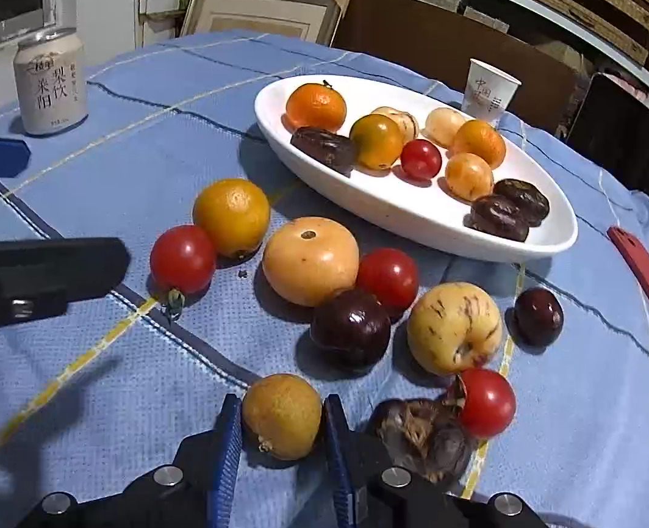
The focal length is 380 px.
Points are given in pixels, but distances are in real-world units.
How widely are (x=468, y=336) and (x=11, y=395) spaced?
0.596ft

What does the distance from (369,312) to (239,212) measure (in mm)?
71

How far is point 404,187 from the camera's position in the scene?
24.9 cm

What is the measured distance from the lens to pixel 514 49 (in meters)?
0.984

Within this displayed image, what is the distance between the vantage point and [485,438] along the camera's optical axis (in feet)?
0.412

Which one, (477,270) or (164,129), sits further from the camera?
(164,129)

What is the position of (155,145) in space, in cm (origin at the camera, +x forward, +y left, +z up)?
(24.8, 12.1, 9.1)

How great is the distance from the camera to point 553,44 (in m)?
0.966

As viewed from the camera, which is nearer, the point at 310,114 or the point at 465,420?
the point at 465,420

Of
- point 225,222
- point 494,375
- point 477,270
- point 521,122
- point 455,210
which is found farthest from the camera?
point 521,122

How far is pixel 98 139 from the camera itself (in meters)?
0.247

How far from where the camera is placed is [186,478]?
6.8 centimetres

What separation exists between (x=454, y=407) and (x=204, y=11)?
1620mm

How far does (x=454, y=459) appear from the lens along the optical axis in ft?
0.347

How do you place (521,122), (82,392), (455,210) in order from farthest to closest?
(521,122)
(455,210)
(82,392)

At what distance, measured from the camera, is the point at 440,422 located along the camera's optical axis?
117 millimetres

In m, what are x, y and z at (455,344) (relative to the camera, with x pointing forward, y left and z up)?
(0.137, -0.051, -0.030)

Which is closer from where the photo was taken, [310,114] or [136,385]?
[136,385]

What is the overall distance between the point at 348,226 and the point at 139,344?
0.427ft

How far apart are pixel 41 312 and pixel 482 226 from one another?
0.223 m

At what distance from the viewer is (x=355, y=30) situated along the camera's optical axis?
114.3 centimetres

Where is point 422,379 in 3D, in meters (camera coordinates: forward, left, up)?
(0.151, -0.043, -0.048)

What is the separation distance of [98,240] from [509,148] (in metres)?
0.354
